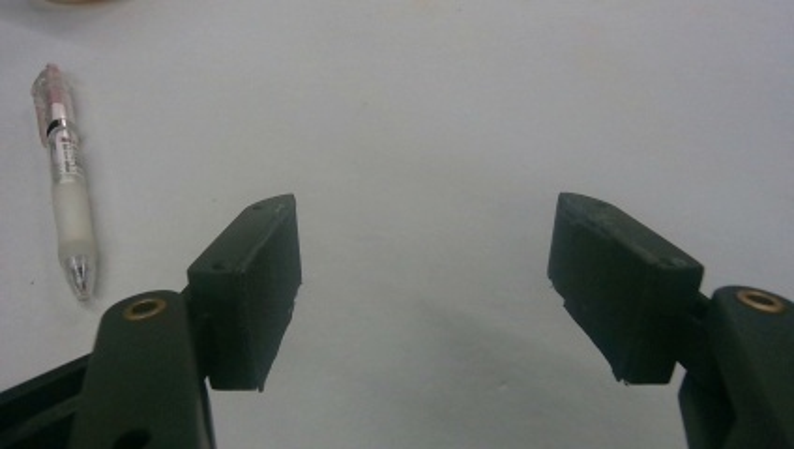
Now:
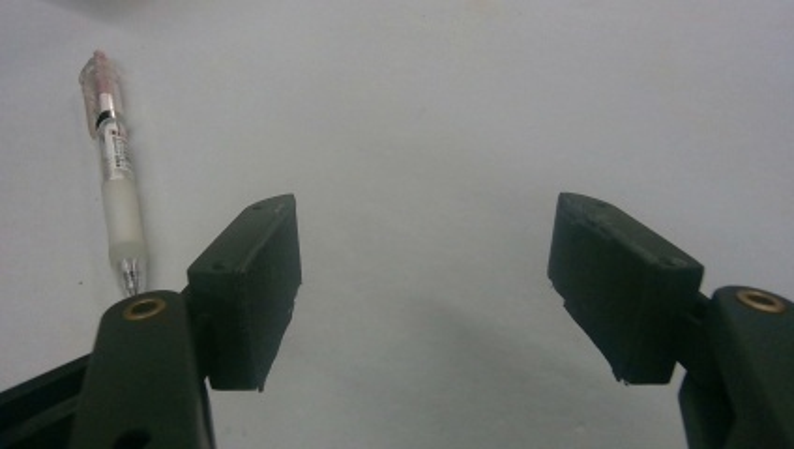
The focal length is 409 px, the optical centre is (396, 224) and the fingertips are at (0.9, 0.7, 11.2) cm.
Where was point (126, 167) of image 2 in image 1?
[76, 172]
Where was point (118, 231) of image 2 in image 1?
[67, 230]
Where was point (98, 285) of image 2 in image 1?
[50, 283]
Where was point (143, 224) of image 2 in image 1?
[93, 224]
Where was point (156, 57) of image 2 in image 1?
[109, 67]
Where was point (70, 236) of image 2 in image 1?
[22, 239]
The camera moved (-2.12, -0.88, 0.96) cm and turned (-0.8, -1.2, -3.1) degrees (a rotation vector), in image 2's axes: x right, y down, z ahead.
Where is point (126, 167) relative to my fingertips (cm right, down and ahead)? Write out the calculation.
Same point in image 1: (76, 172)
Lens distortion: small
With the camera's turn undone = (76, 172) rotated by (0.8, 1.2, 3.1) degrees = (92, 150)
Parallax in x = 92 - 126 = -34 px
Pixels from centre = 92 - 396 = -304 px
Depth = (focal length * move right - pixels from centre * move ahead) / parallax = (409 * (-2.12) - (-304) * 0.96) / (-34) = (-867.08 - (-291.84)) / (-34) = -575.24 / (-34) = 16.9 cm
Right of the camera ~ -11.3 cm
Down from the camera ~ -2.4 cm
Offset = (right, down, depth) - fingertips = (-11.3, -2.4, 16.9) - (0.9, 0.7, 11.2) = (-12.2, -3.1, 5.7) cm
Between the fingers? no
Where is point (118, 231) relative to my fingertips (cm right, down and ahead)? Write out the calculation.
Same point in image 1: (67, 230)
Lens distortion: small
With the camera's turn undone = (67, 230) rotated by (0.8, 1.2, 3.1) degrees = (81, 207)
Parallax in x = 81 - 118 = -37 px
Pixels from centre = 81 - 396 = -315 px
Depth = (focal length * move right - pixels from centre * move ahead) / parallax = (409 * (-2.12) - (-315) * 0.96) / (-37) = (-867.08 - (-302.4)) / (-37) = -564.68 / (-37) = 15.3 cm
Right of the camera = (x - centre x) * depth / focal length = (118 - 396) * 15.3 / 409 = -10.4 cm
Down from the camera = (y - centre y) * depth / focal length = (231 - 224) * 15.3 / 409 = 0.3 cm
Offset = (right, down, depth) - fingertips = (-10.4, 0.3, 15.3) - (0.9, 0.7, 11.2) = (-11.3, -0.4, 4.1) cm
Between the fingers? no
